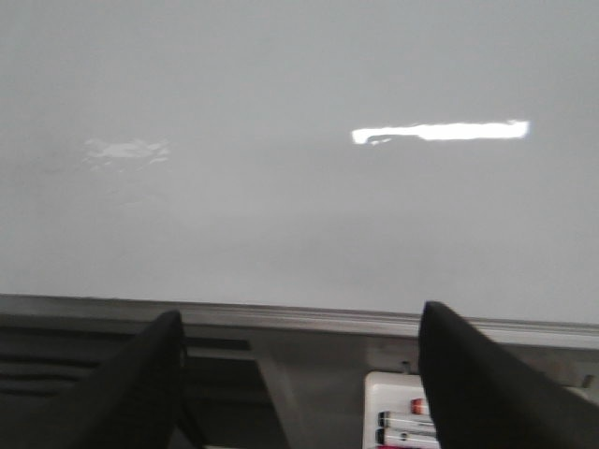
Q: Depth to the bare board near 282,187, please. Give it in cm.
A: About 34.2 centimeters.
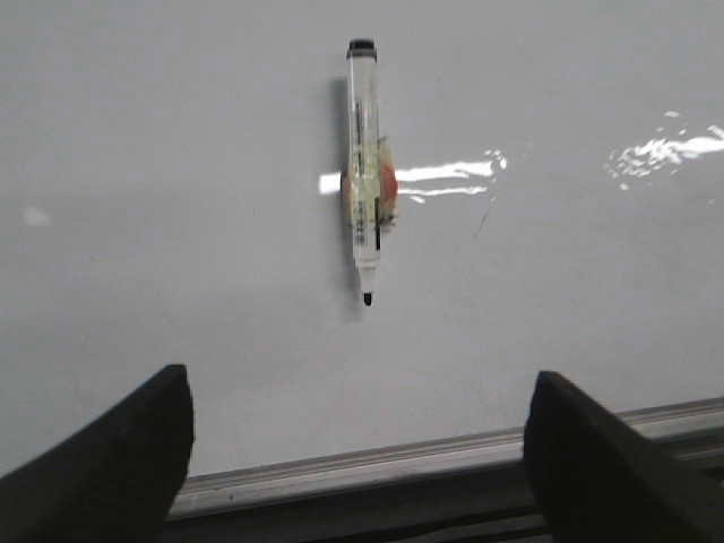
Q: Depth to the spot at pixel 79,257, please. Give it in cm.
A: About 28.8 centimeters.
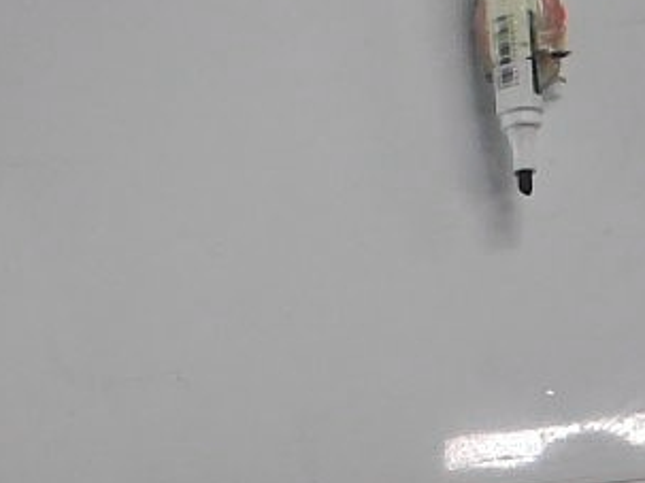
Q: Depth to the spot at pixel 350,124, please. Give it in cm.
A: About 35.1 centimeters.
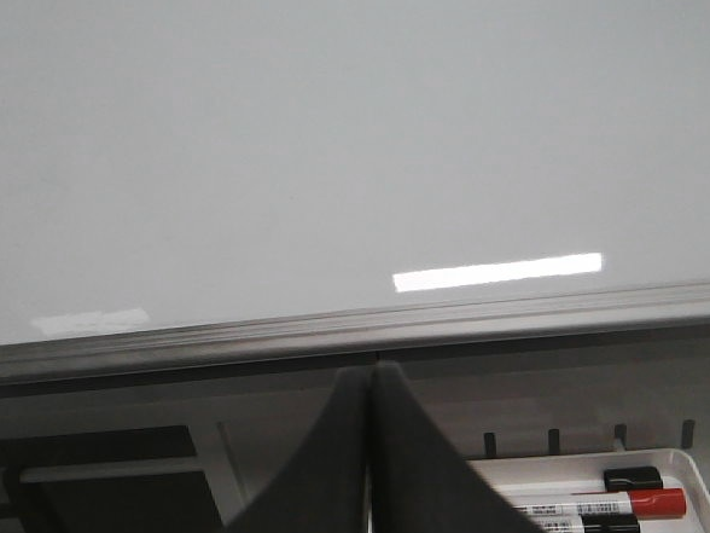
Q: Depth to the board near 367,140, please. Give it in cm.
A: About 30.7 centimeters.
